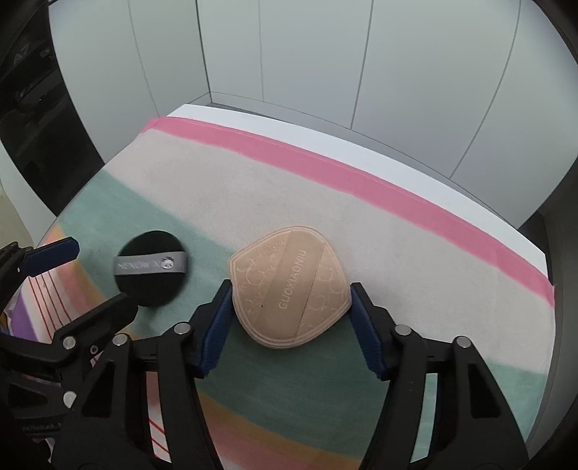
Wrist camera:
measured depth of the spot at pixel <347, 166> - 17.6 cm
the spot at pixel <344, 121> z distance from camera - 84.4 cm
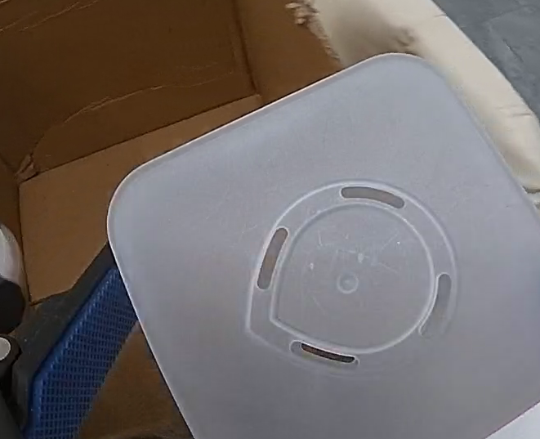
measured depth of the spot at pixel <8, 265> - 15.2 cm
the spot at pixel <314, 130> z distance from camera - 9.9 cm
